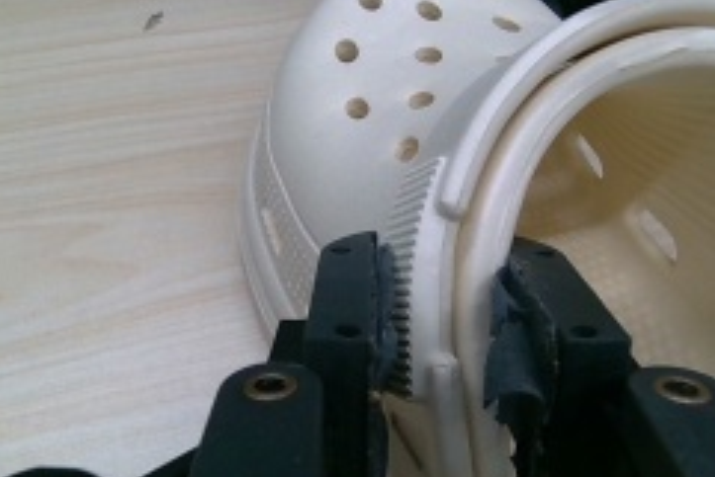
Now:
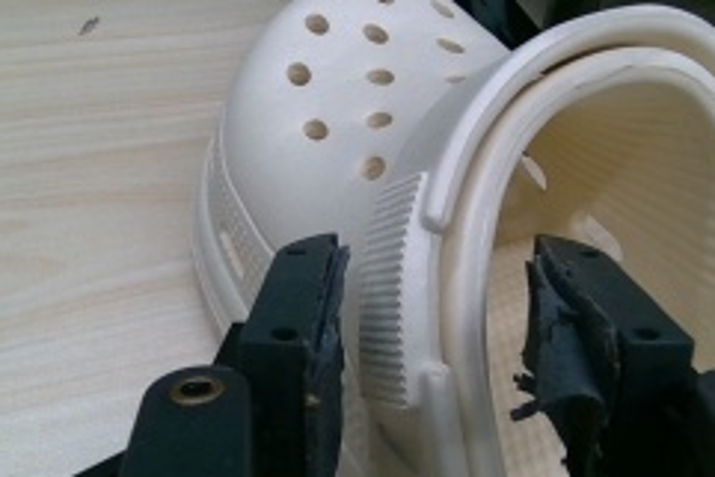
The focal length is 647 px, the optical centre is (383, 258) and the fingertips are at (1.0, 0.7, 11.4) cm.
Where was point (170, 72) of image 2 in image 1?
[233, 66]
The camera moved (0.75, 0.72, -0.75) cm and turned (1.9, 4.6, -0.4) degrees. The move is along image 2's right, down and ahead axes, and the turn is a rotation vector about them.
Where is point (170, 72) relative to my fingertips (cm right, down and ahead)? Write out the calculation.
Same point in image 1: (233, 66)
Lens distortion: small
Without the rotation = (233, 66) rotated by (-1.9, -4.6, 0.4) degrees = (180, 84)
Disparity in y = 84 - 72 = 12 px
Pixels from centre = 84 - 258 = -174 px
Depth = (focal length * move down - pixels from centre * move ahead) / disparity = (647 * 0.72 - (-174) * (-0.75)) / 12 = (465.84 - 130.5) / 12 = 335.34 / 12 = 27.9 cm
Right of the camera = (x - centre x) * depth / focal length = (170 - 383) * 27.9 / 647 = -9.2 cm
Down from the camera = (y - centre y) * depth / focal length = (72 - 258) * 27.9 / 647 = -8.0 cm
Offset = (right, down, depth) - fingertips = (-9.2, -8.0, 27.9) - (1.0, 0.7, 11.4) = (-10.2, -8.7, 16.5) cm
Would closing now pinch that exact spot? no
